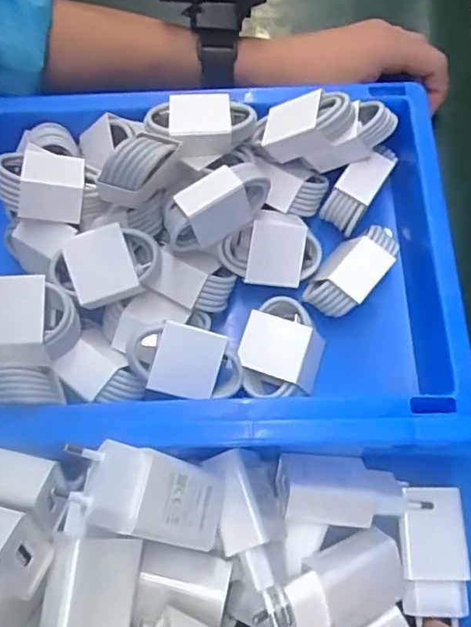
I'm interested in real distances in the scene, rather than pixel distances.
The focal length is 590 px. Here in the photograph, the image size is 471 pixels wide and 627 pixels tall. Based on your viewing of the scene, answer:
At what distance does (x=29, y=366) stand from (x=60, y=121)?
0.161 meters

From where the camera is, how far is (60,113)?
14.52 inches

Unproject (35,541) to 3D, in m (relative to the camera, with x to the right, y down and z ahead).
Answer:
(-0.084, 0.095, 0.253)

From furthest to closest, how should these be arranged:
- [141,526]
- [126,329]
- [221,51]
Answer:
1. [221,51]
2. [126,329]
3. [141,526]

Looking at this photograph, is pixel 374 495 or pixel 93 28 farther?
pixel 93 28

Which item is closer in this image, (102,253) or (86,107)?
(102,253)

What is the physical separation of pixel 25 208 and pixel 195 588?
224 mm

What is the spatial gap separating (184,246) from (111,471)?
0.448 feet

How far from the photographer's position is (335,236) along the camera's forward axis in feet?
1.267

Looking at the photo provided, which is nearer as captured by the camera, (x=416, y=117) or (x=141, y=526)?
(x=141, y=526)

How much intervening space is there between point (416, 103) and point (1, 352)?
0.289 meters

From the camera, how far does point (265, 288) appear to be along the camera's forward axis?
1.192ft

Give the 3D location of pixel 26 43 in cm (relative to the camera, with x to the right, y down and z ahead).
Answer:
(-13.3, -17.2, 36.2)

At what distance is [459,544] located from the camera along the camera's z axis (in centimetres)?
32.4

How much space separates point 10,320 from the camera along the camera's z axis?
323 millimetres

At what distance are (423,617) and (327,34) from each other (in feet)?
1.214

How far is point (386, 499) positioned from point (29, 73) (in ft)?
1.096

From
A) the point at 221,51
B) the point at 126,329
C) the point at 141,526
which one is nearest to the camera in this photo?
the point at 141,526

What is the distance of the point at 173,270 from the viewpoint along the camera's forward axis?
0.351 metres

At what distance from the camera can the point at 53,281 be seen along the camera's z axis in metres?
0.329

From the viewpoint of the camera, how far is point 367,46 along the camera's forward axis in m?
0.401

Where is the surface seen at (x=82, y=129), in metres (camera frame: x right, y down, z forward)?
(-0.100, -0.121, 0.376)

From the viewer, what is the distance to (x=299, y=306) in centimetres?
36.6
